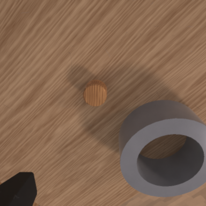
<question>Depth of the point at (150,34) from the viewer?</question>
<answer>18.3 cm</answer>
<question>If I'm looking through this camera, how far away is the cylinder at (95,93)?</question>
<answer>19.1 cm</answer>
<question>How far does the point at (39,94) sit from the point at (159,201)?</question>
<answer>177.1 cm</answer>
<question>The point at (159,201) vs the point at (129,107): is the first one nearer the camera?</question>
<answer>No</answer>
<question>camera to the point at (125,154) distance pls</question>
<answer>18.9 cm</answer>
